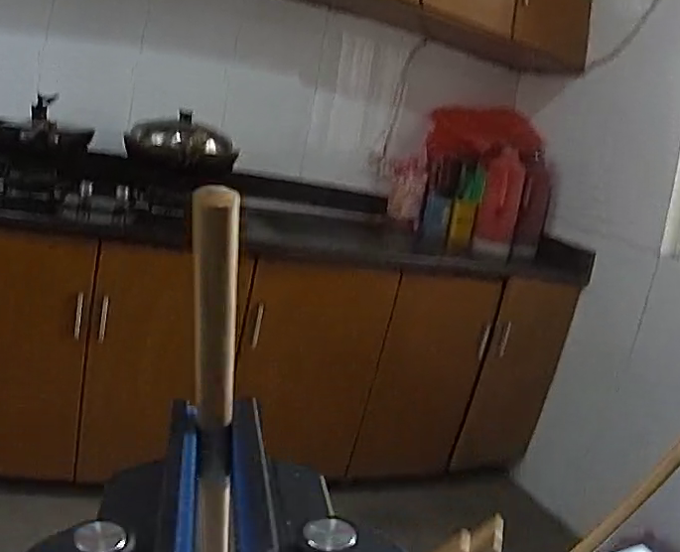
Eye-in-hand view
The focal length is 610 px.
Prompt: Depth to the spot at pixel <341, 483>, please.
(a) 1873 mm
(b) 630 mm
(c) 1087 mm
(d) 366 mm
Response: a

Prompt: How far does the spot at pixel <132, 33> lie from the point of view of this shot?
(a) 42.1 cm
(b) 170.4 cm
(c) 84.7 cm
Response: b

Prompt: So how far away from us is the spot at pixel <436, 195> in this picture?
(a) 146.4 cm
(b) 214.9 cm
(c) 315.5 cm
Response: b

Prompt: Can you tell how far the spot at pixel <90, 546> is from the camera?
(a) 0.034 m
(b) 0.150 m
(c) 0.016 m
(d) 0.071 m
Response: d

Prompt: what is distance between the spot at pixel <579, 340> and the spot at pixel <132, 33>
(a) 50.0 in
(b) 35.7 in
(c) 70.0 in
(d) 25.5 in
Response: c

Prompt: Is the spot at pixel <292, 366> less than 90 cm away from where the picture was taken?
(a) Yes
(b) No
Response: b

